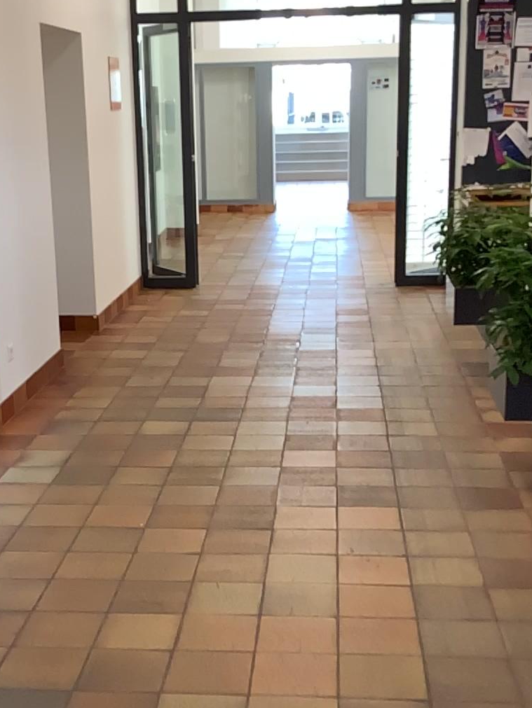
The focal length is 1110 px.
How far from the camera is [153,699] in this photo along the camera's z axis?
10.1 ft

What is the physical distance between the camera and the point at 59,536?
4261mm

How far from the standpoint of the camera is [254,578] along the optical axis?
388 cm

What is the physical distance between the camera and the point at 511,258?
471 cm

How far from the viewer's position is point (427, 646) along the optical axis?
11.1ft

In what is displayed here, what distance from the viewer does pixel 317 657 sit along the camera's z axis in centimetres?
332

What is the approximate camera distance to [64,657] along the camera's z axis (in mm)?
3322

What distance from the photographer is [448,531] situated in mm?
4234

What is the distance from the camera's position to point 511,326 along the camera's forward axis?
4688 millimetres
